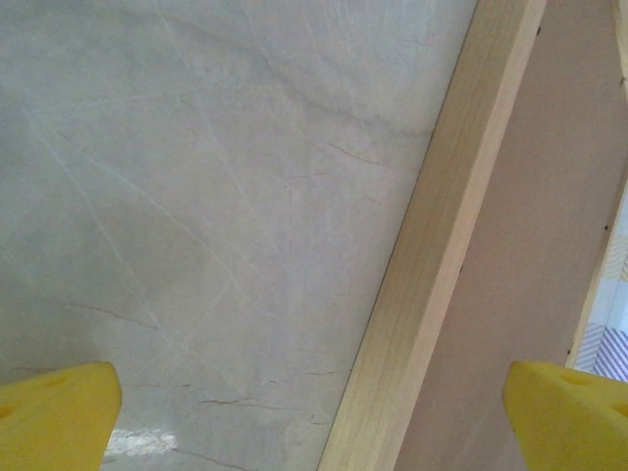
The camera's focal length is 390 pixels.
<question>Of the point at (32, 332) and the rail seen at (441, 244), is the latter farther from the camera? (yes/no)</question>
<answer>yes</answer>
<question>Compute the depth of the point at (580, 398) in camera coordinates.</question>
<answer>about 7.0 centimeters</answer>
<question>Quick one: depth of the point at (180, 441)?</question>
<answer>about 12.0 centimeters</answer>
<question>Find the depth of the point at (279, 245).</question>
<answer>about 13.3 centimeters</answer>
<question>Compare the depth of the point at (615, 334) and the point at (158, 123); which is closer to the camera?</question>
<answer>the point at (158, 123)</answer>
